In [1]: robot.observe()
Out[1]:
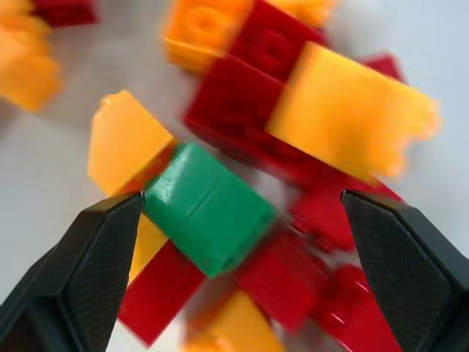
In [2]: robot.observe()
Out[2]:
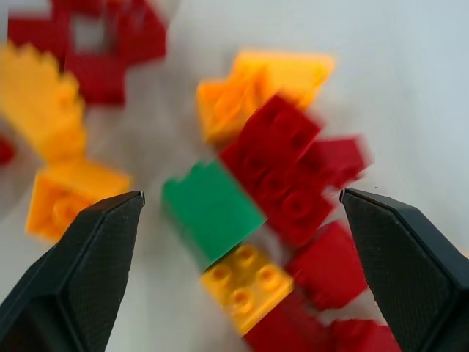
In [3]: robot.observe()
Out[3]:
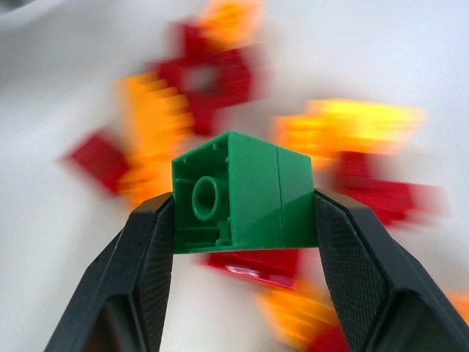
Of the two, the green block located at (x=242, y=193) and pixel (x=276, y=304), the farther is pixel (x=276, y=304).
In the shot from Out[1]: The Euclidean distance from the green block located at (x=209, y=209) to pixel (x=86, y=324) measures 4.8cm.
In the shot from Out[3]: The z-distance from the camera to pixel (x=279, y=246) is 8.8cm.
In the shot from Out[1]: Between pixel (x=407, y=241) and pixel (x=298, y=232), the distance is 4.7cm.
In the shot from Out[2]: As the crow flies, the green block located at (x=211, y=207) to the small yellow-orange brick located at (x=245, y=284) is 3.7cm.
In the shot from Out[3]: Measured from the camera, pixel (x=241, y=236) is 8.0cm away.
